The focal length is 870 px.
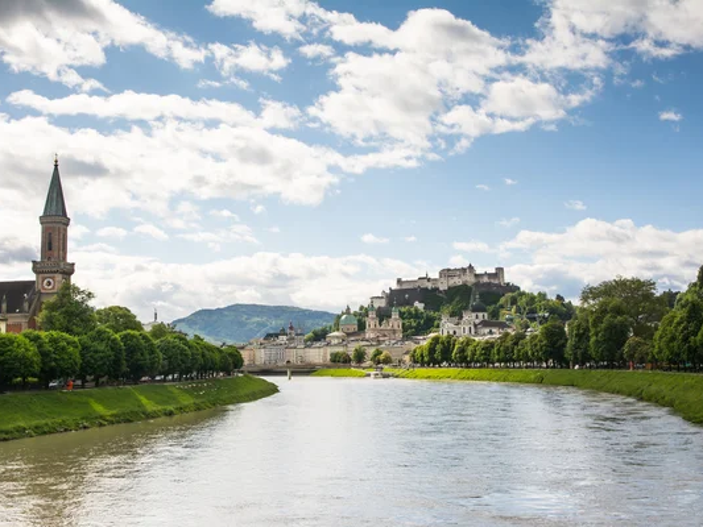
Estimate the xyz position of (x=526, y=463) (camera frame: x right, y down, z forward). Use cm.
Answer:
(894, 1018, 4444)

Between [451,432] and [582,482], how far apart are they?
22.1 meters

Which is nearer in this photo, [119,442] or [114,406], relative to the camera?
[119,442]

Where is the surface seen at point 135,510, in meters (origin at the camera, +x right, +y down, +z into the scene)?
(-8.29, 9.48, 33.17)

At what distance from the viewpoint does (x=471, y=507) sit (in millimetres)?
32960

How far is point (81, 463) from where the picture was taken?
45.7 meters

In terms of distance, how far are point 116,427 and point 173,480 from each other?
29.3 metres

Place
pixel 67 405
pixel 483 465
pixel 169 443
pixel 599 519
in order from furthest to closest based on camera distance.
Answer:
1. pixel 67 405
2. pixel 169 443
3. pixel 483 465
4. pixel 599 519

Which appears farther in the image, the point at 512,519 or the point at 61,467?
the point at 61,467

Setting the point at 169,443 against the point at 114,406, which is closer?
the point at 169,443

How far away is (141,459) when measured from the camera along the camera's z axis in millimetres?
47587

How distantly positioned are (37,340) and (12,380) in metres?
5.23

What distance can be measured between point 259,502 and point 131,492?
6.13m

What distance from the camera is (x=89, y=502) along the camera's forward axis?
3435 cm

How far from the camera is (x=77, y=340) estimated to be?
79259mm

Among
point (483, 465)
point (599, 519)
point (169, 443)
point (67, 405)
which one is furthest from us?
point (67, 405)

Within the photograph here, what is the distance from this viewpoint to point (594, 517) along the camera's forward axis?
31.1 m

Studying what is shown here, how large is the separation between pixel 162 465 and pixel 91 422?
2444cm

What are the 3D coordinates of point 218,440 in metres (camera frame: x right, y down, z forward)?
(-8.81, 11.73, 57.29)

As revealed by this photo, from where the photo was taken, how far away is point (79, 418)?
2616 inches

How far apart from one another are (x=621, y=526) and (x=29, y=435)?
138 ft

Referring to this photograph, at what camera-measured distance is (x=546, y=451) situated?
1933 inches

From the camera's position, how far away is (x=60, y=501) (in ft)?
113
